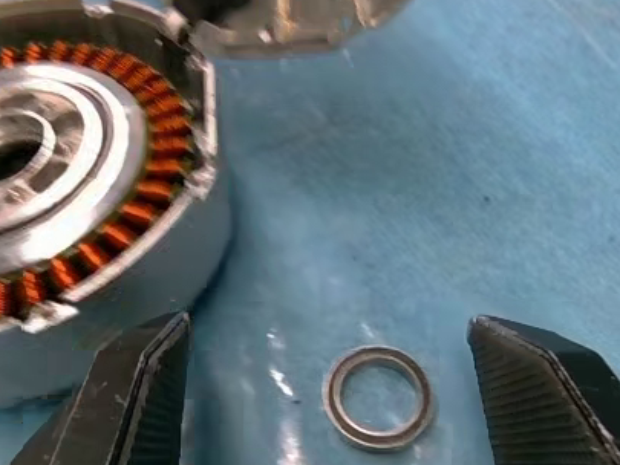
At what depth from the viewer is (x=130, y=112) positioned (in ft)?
0.399

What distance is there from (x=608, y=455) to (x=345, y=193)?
0.086 m

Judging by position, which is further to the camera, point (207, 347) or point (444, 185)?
point (444, 185)

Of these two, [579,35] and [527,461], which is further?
[579,35]

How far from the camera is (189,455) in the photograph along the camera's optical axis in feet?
0.341

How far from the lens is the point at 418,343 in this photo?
116 mm

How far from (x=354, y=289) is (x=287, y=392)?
2.6 cm

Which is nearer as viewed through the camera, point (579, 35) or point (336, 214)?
point (336, 214)

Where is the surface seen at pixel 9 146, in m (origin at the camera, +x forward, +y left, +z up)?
(0.123, 0.062, 0.018)

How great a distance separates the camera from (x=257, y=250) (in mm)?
132

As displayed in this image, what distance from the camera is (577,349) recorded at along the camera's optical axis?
8.3 cm

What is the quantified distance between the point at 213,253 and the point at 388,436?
4.6 cm

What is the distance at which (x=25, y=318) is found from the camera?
0.095m

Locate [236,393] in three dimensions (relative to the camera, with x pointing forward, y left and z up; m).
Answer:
(0.109, 0.013, -0.030)

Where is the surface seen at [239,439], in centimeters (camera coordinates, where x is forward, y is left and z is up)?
(10.4, 1.2, -3.7)

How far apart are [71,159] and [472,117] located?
9.8cm

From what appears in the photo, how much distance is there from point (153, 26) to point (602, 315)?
110 mm

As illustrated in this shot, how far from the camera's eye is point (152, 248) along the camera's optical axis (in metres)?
0.097

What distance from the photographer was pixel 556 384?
7.6cm

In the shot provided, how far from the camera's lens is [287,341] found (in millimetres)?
116

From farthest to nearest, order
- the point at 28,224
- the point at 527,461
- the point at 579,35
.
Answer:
1. the point at 579,35
2. the point at 28,224
3. the point at 527,461

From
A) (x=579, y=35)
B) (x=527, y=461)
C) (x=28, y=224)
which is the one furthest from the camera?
(x=579, y=35)
